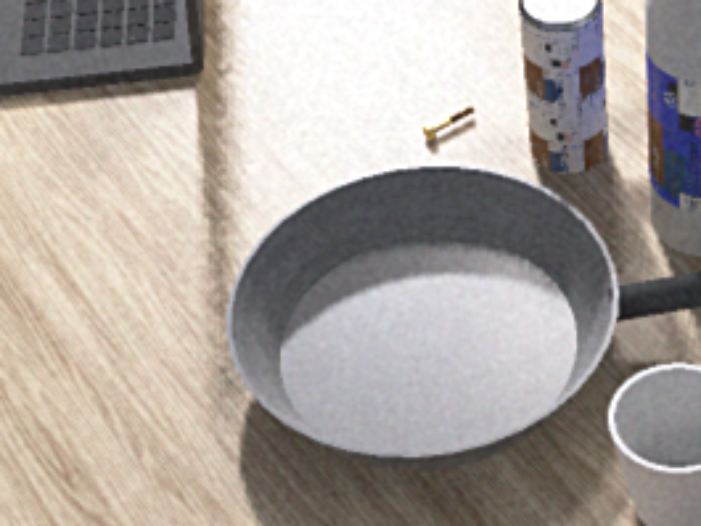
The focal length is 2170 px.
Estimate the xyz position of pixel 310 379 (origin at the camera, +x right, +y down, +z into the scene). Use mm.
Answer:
(-24, 72, 1344)

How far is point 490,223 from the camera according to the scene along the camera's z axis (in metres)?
1.400

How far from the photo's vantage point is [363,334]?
1.363 meters

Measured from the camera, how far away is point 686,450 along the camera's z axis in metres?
1.259

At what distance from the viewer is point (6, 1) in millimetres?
1619

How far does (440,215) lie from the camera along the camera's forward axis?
1.409 metres

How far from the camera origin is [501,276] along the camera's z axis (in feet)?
4.538

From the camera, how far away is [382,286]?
138.9cm

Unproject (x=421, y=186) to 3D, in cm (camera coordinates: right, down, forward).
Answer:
(4.6, -5.0, 140.5)

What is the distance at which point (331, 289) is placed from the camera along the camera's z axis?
1.393m

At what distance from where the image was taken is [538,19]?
53.22 inches
